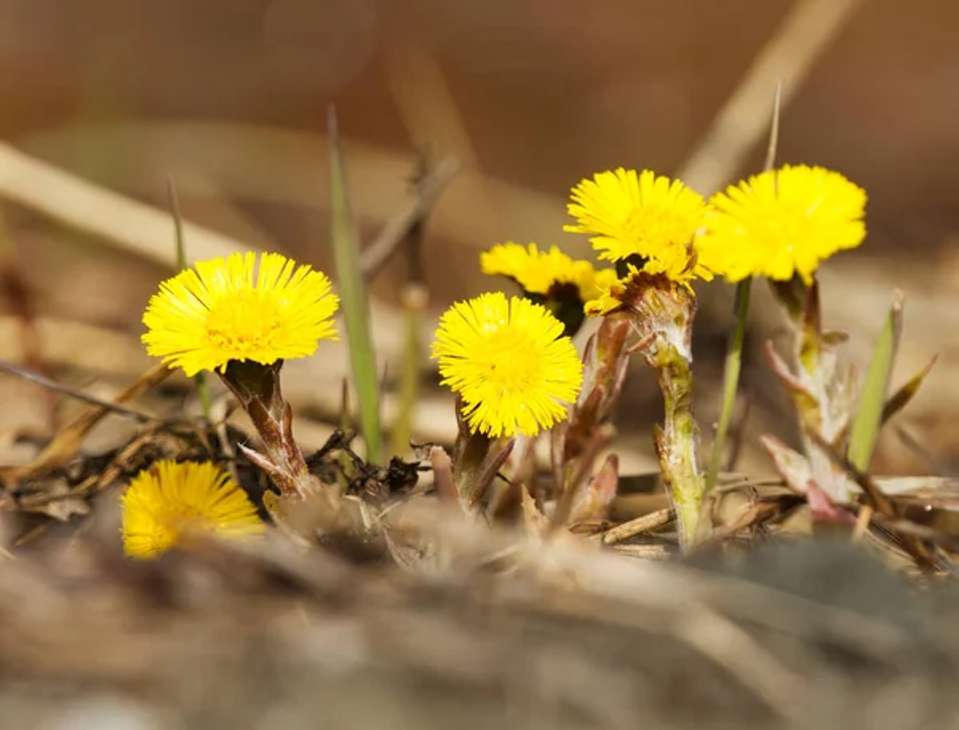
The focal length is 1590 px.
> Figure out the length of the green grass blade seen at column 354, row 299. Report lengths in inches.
2.0 in.
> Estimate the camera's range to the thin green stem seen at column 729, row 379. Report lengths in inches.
8.6 in.
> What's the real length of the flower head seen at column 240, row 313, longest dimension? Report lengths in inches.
1.0 in.
